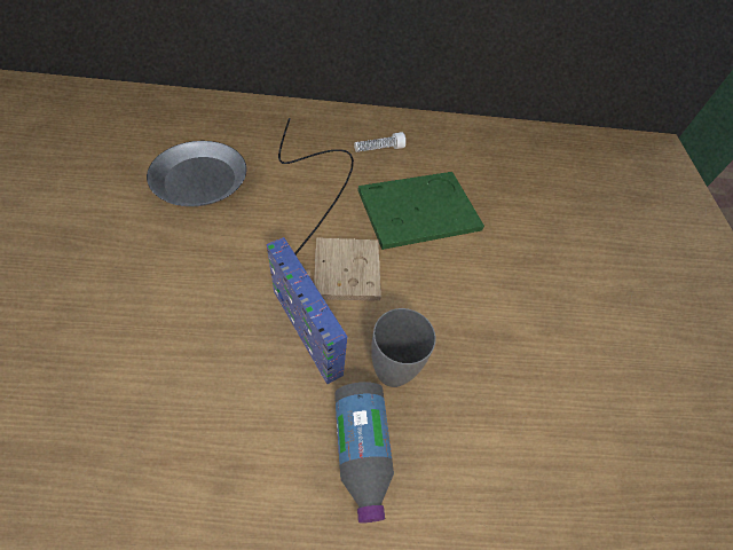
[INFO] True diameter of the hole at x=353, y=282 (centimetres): 1.6 cm
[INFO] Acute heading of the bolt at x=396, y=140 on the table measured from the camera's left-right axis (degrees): 19°
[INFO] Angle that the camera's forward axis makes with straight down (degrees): 36°
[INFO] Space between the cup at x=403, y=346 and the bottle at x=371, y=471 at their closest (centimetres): 1.1 cm
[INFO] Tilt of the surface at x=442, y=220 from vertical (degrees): 90°
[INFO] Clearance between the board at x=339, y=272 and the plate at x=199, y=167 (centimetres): 17.2 cm
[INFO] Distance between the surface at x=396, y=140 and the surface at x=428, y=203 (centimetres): 16.9 cm
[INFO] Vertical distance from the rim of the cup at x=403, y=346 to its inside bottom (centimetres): 10.5 cm
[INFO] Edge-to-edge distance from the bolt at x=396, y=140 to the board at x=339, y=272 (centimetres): 22.7 cm
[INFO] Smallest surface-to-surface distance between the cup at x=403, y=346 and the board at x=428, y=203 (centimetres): 18.7 cm
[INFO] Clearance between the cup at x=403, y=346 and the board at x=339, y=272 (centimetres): 8.7 cm
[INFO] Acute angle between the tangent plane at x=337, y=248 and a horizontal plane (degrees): 0°
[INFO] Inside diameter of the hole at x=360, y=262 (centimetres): 2.4 cm
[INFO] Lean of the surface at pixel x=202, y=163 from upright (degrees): 90°
